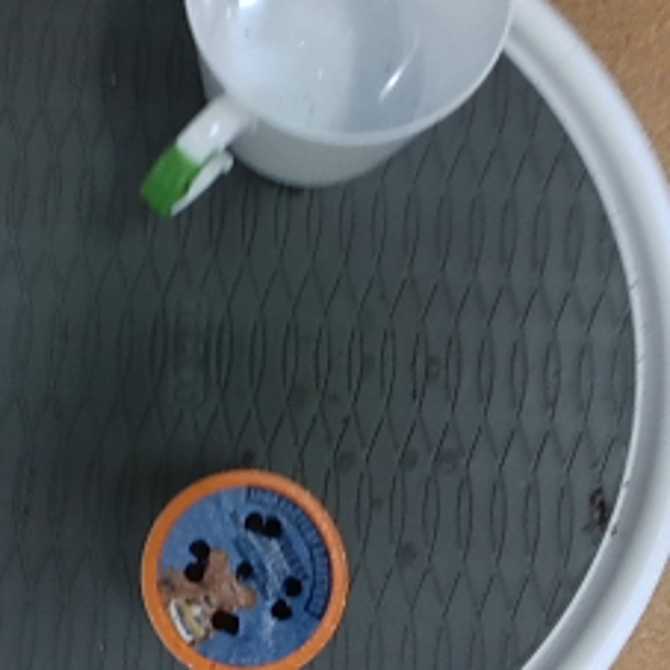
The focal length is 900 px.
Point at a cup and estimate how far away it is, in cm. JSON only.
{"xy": [343, 66], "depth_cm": 26.7}
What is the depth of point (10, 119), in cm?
27.1
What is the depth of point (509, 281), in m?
0.276
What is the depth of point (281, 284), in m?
0.272
